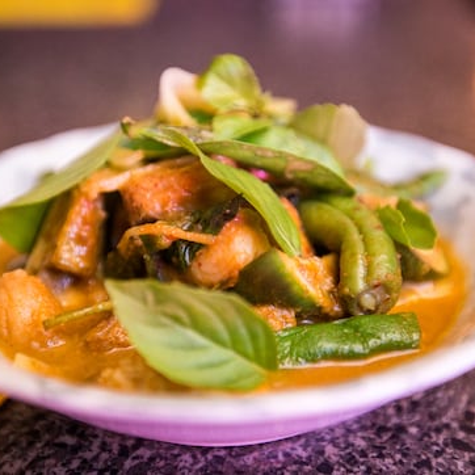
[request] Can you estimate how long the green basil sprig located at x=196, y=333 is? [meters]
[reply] 0.049 meters
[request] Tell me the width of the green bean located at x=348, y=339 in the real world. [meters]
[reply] 0.012 meters
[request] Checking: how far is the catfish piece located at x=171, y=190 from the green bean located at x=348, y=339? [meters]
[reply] 0.075 meters
